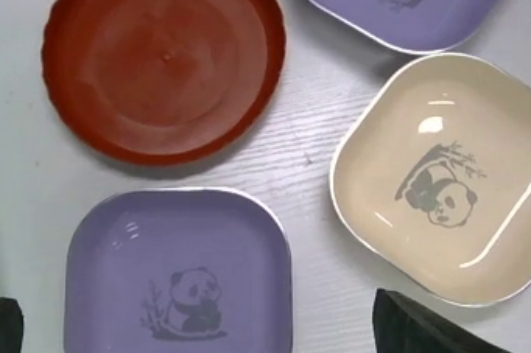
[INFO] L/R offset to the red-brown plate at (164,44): left 0.032 meters
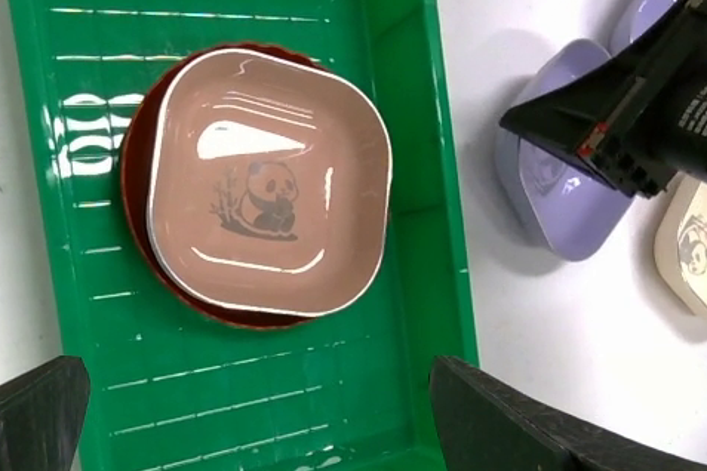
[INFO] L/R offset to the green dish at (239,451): left 0.019 meters
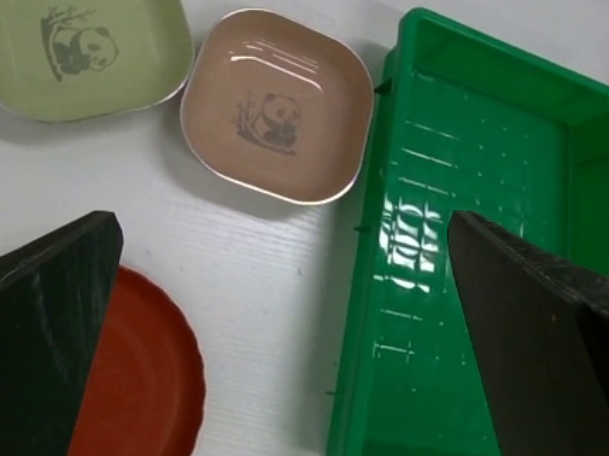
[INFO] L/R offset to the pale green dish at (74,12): left 0.164 meters
